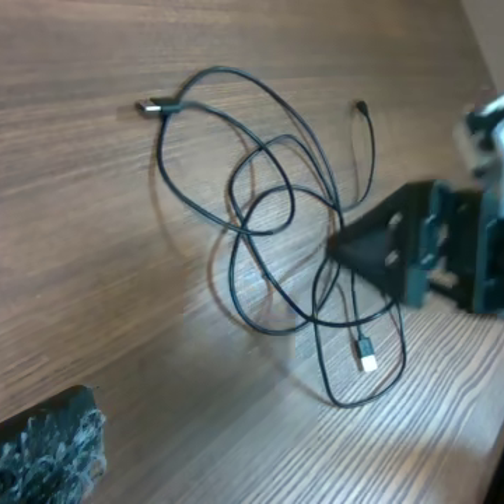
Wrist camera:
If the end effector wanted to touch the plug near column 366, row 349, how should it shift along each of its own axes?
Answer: 44 mm to the right, 194 mm down and 269 mm forward
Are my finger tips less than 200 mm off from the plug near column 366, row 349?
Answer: no
